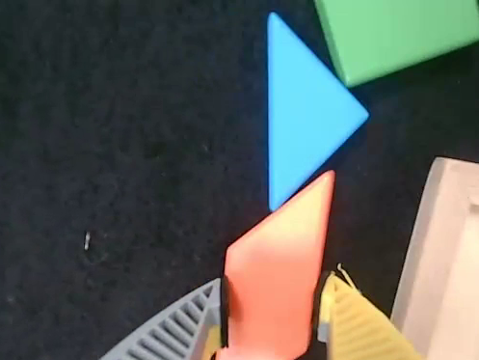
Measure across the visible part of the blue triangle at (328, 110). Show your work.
True size ≈ 2.3 cm
Edges: (268, 111), (367, 110)
Apparent size = √((367 - 268)² + (111 - 110)²) = 99 px
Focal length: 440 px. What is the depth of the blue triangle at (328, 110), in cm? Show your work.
Depth = focal length · true size / apparent size = 440 · 2.3 / 99 = 10.2 cm
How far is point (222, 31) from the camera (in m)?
0.105
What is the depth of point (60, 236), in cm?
11.6
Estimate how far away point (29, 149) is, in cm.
11.1
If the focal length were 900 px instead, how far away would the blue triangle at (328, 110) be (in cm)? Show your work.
Depth = focal length · true size / apparent size = 900 · 2.3 / 99 = 20.9 cm
